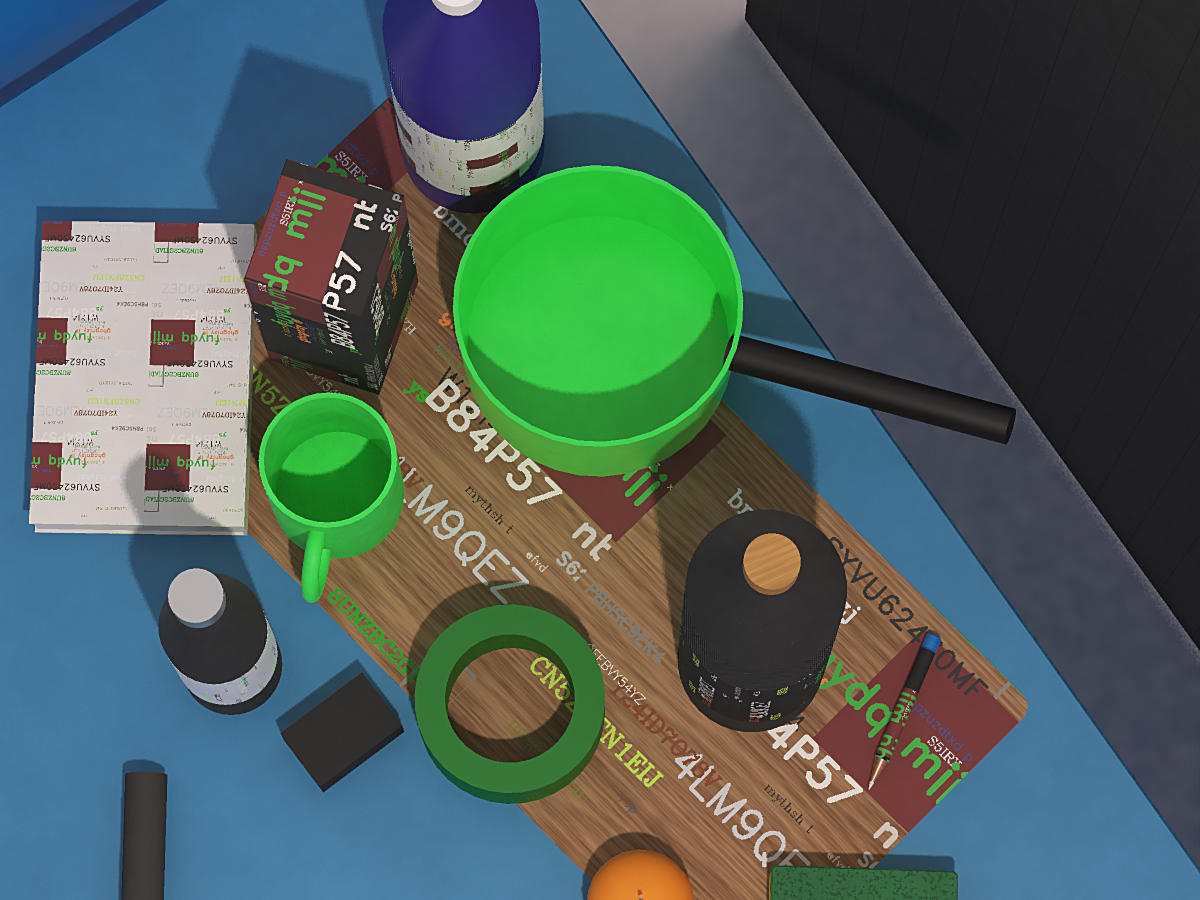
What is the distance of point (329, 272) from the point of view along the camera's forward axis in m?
2.346

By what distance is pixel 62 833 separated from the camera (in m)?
2.472

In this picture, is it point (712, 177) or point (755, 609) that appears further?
point (712, 177)

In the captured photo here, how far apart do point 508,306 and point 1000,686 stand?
14.78 inches

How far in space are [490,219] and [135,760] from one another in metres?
0.385

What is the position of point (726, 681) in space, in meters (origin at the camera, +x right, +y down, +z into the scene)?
(0.071, 0.129, 2.329)

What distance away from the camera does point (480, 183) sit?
2.490 m

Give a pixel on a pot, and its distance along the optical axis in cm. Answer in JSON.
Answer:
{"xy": [634, 328], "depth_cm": 253.3}

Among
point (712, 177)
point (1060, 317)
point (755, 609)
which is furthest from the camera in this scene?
point (712, 177)

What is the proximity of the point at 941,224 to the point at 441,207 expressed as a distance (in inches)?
33.23

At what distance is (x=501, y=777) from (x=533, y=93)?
39.7cm

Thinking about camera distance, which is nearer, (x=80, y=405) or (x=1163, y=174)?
(x=80, y=405)

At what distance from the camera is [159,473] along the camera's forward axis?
2490mm

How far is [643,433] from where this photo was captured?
251.9cm

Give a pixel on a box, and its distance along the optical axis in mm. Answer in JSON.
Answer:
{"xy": [332, 276], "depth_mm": 2345}

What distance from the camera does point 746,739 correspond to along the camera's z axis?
248.4 cm

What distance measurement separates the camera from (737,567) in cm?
221.8

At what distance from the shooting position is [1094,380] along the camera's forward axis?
3171 mm

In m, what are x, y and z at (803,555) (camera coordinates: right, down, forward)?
(0.109, 0.056, 2.226)
